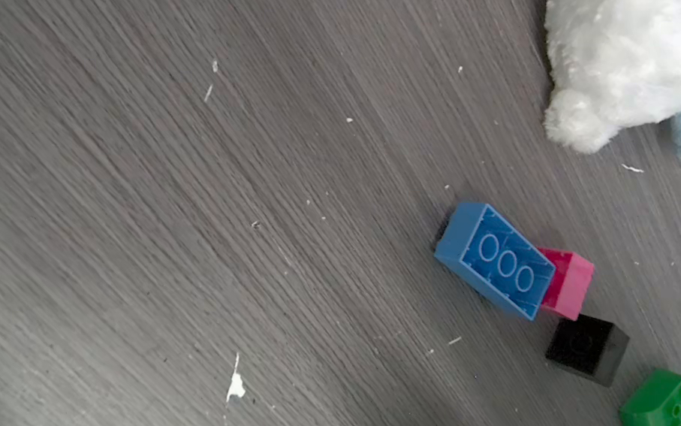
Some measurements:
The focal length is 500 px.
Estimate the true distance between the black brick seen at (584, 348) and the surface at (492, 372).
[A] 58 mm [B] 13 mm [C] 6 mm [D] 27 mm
[A] 58 mm
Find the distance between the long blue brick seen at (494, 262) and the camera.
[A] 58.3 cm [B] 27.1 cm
[B] 27.1 cm
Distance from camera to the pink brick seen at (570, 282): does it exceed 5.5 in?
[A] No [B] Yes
[B] Yes
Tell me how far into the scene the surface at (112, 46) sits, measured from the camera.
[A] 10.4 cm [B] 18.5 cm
[B] 18.5 cm
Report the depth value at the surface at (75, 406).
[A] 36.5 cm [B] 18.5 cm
[B] 18.5 cm
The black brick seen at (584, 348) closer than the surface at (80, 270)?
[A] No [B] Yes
[A] No
